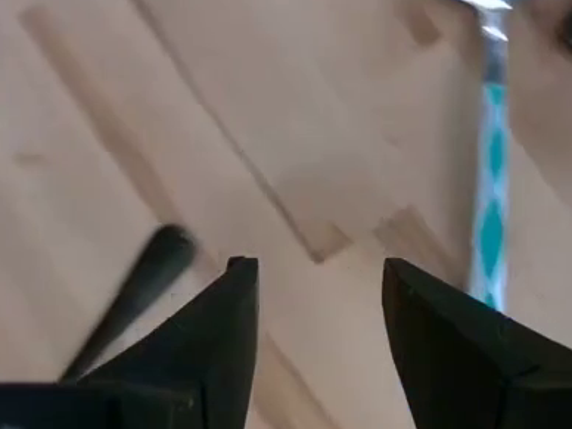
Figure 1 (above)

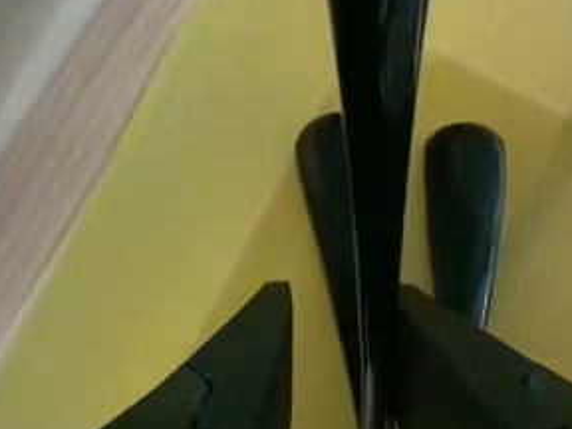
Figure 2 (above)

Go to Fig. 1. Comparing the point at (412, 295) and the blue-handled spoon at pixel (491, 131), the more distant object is the blue-handled spoon at pixel (491, 131).
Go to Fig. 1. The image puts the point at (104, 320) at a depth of 0.206m.
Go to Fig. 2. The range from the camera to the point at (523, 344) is 0.134m.
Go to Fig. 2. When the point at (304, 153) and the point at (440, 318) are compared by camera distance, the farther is the point at (304, 153).
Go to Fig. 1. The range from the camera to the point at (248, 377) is 0.090m.
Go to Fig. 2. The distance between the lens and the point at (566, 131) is 0.136m.
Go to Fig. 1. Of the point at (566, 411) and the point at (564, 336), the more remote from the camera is the point at (564, 336).
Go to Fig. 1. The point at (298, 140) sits 0.183m from the camera.
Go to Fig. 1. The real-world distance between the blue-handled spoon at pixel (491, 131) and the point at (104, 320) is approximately 0.171m.
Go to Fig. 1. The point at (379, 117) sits 0.177m from the camera.
